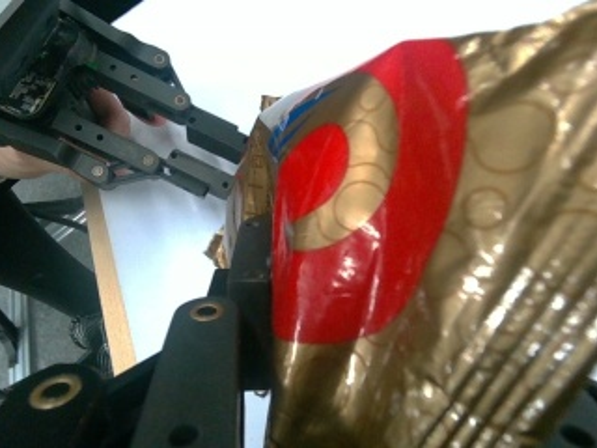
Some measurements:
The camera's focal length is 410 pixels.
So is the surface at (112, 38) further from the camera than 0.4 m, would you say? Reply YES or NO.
NO
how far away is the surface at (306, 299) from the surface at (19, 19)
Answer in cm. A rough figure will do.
Estimated: 18 cm.
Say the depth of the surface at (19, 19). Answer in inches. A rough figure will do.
Depth: 6 in.
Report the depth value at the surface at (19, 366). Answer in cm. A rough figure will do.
Roughly 107 cm.
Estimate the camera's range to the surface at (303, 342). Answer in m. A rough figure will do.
The surface at (303, 342) sits about 0.07 m away.
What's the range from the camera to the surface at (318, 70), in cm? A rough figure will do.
It's roughly 24 cm from the lens.
